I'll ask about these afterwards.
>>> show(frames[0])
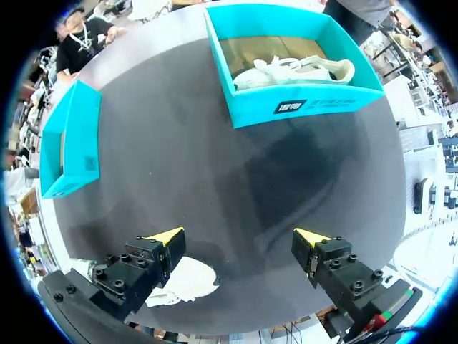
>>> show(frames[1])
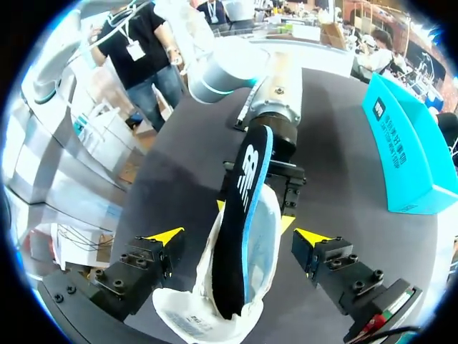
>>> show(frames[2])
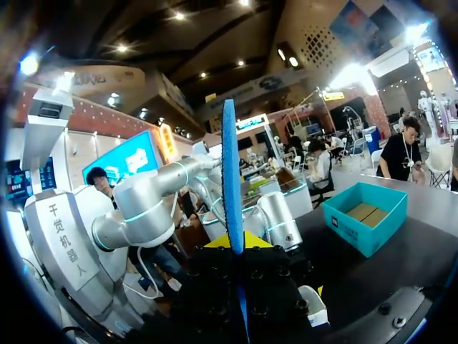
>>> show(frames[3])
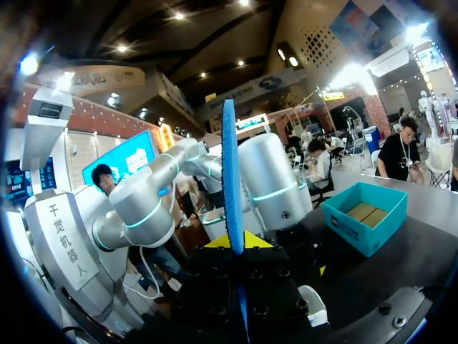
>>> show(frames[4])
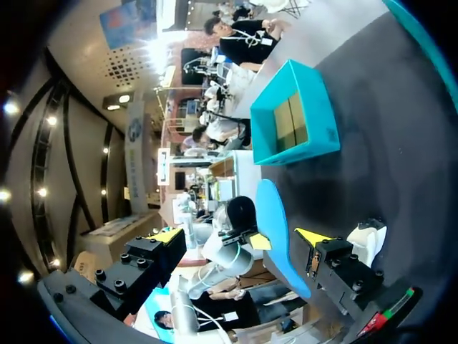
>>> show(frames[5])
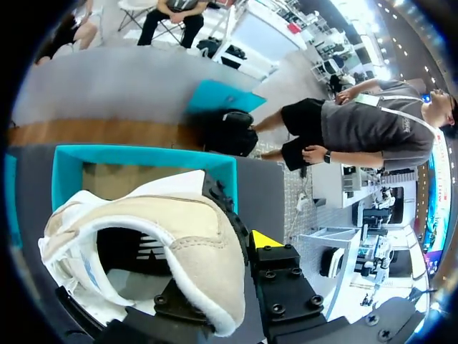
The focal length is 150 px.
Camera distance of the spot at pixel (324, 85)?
350 centimeters
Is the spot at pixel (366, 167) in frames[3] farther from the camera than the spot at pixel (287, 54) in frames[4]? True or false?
True
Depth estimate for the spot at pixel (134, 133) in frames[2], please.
317 centimeters
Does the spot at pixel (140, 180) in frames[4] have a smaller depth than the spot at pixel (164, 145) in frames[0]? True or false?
False
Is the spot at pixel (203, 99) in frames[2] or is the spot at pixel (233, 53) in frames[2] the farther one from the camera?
The spot at pixel (203, 99) in frames[2]
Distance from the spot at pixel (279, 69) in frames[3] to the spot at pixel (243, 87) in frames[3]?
191 centimeters
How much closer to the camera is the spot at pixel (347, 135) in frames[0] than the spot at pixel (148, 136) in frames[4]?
530 centimeters
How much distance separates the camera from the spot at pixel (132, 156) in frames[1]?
100 centimeters
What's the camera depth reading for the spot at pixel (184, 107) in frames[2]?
553 centimeters
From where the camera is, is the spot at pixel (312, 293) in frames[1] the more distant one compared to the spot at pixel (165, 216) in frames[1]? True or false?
False
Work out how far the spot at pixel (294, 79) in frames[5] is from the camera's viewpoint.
241 centimeters
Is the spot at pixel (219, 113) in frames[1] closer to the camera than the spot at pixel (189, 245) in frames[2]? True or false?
True
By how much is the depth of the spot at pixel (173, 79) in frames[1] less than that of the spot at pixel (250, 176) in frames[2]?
226 centimeters
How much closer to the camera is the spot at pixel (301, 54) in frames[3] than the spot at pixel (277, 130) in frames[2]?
266 centimeters
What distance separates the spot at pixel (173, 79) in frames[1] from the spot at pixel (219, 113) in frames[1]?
78 centimeters
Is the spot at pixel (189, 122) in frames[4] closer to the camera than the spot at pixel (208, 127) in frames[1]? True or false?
False
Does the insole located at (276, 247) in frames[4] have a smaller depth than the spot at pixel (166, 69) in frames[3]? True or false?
True
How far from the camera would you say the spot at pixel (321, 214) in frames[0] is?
32 centimeters
